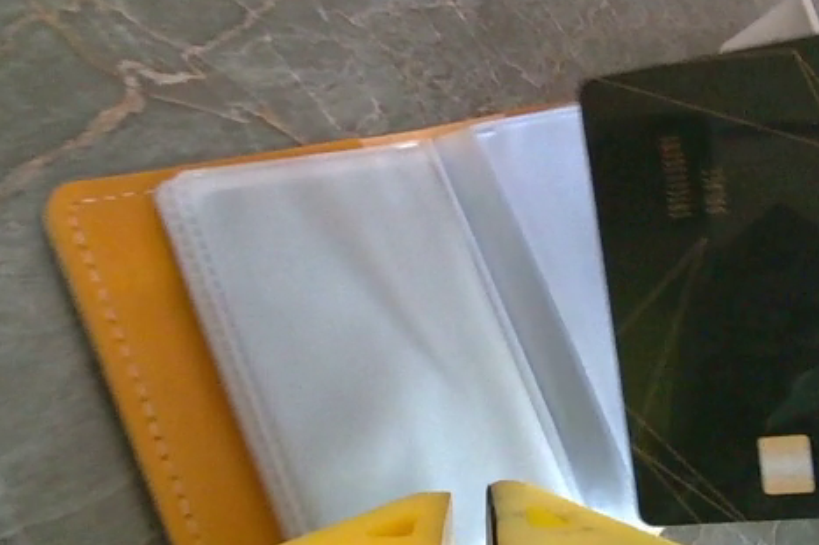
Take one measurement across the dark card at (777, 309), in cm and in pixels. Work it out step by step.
True size ≈ 8.2 cm
Edges: (740, 53), (808, 516)
Size in the image = √((808 − 740)² + (516 − 53)²) = 468 px
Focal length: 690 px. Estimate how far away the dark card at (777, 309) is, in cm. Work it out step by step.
Depth = focal length × true size / size in the image = 690 × 8.2 / 468 = 12.1 cm
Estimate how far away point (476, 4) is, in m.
0.181
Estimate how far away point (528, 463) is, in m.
0.132
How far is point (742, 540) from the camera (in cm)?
18.1
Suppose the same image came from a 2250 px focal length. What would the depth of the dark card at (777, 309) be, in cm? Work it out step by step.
Depth = focal length × true size / size in the image = 2250 × 8.2 / 468 = 39.4 cm
